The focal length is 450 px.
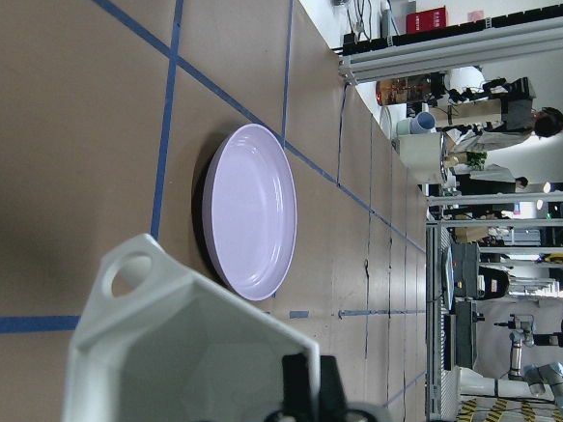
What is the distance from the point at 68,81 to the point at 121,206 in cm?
9.8

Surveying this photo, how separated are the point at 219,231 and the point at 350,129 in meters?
0.535

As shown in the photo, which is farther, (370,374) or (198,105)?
(370,374)

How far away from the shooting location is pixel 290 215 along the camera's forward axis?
59.1cm

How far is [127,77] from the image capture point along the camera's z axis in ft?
1.184

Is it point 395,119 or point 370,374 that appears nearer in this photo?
point 370,374

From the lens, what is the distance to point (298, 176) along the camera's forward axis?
0.674 metres

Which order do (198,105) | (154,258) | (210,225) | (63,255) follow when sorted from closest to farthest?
(154,258), (63,255), (210,225), (198,105)

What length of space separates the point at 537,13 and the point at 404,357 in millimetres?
1056

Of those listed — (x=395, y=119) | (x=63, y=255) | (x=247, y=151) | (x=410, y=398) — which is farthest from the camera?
(x=395, y=119)

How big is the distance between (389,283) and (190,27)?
38.11 inches

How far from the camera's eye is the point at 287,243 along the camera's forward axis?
583mm

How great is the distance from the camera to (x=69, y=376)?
0.180 meters

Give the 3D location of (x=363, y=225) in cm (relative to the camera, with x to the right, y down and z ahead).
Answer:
(18.4, 3.3, 100.4)

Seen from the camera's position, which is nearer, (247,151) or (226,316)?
(226,316)

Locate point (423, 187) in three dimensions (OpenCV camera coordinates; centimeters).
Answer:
(59.0, -9.6, 185.9)

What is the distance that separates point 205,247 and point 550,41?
2.049 ft

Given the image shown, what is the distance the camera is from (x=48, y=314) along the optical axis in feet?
0.958

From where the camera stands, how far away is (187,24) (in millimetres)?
432

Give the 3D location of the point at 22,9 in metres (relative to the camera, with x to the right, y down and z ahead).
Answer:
(-0.163, -0.127, 0.280)

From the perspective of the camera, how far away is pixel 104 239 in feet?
1.102

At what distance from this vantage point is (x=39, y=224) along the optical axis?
11.30 inches

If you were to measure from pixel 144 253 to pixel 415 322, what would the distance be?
1.559m
